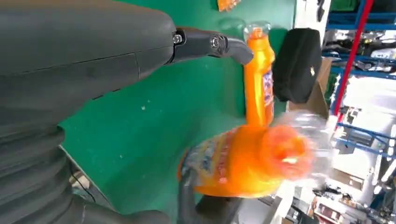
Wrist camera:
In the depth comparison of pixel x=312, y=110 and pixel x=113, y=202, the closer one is pixel x=113, y=202.
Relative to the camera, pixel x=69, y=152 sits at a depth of 10.0 in.
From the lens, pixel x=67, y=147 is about 9.8 in away.
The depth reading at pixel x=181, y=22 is 13.3 in.
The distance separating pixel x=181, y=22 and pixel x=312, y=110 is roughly 32.1 in.
